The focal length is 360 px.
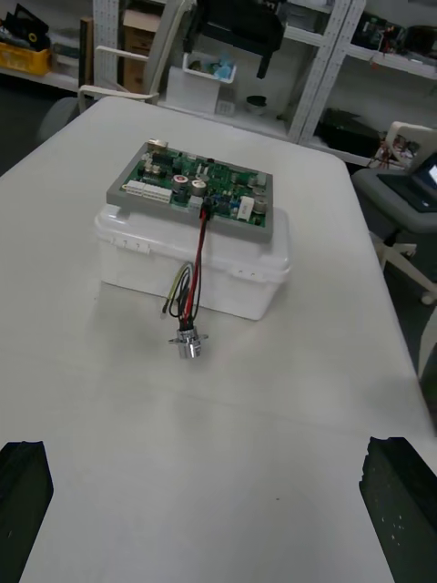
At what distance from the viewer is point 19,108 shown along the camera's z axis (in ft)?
7.88

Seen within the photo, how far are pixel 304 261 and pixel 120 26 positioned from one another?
94.25 inches

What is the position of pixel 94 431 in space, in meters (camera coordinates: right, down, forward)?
(-0.122, 0.142, 0.357)

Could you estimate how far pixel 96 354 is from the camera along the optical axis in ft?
1.37

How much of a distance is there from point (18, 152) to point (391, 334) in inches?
85.43

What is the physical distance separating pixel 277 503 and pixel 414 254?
2130 millimetres

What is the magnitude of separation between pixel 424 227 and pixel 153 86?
3.977 feet

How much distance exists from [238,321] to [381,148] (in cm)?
274.9

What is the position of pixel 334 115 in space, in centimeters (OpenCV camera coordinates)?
(92.7, -136.3, 275.9)

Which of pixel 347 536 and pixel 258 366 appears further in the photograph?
pixel 258 366

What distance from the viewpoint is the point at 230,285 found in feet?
1.50

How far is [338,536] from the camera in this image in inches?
13.14

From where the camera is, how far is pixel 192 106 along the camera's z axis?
8.442 feet

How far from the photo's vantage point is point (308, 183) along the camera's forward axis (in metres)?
0.91

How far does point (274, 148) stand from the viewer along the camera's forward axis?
1039 mm

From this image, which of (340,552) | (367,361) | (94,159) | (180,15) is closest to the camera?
(340,552)

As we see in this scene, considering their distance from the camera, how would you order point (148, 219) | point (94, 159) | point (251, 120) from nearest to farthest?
point (148, 219) < point (94, 159) < point (251, 120)

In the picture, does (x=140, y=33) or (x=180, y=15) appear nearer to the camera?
(x=180, y=15)

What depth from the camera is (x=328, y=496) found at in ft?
1.18

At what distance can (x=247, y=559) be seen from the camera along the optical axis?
0.31m

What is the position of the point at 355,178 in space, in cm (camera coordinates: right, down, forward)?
(67.8, -53.9, 172.1)

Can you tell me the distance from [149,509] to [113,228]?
0.30m

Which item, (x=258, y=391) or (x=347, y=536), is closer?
(x=347, y=536)
